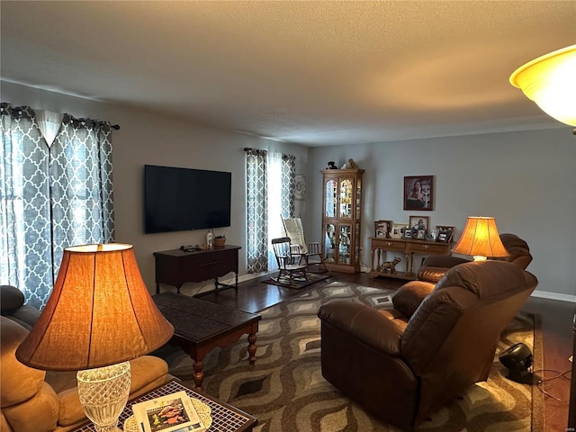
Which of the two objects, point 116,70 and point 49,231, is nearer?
point 116,70

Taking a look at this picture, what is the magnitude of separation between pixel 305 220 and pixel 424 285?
189 inches

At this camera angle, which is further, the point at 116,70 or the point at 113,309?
the point at 116,70

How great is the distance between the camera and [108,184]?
384 cm

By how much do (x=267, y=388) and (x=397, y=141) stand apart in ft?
16.2

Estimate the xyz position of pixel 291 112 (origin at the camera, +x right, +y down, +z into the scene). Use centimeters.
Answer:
(4, -122, 411)

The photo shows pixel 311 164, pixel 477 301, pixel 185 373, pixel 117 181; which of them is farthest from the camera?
pixel 311 164

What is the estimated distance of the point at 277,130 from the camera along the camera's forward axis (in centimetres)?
533

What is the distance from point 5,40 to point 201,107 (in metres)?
1.90

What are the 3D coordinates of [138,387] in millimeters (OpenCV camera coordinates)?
(-668, 764, 1563)

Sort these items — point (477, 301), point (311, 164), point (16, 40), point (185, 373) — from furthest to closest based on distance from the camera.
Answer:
point (311, 164) → point (185, 373) → point (16, 40) → point (477, 301)

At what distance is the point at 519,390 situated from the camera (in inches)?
100

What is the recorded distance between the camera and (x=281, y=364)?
289cm

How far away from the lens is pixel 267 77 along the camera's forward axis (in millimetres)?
2934

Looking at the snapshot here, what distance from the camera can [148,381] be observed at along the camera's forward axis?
1610mm

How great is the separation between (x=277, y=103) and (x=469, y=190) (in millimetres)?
3593

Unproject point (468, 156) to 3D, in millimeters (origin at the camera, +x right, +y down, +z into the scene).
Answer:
(2854, -946, 5547)

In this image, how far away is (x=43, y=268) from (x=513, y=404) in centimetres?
407

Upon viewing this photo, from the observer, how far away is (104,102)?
3.79 metres

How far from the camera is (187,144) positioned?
4785 millimetres

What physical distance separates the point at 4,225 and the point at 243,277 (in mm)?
3275

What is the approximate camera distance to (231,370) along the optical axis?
110 inches

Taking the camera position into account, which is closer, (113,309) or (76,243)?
(113,309)
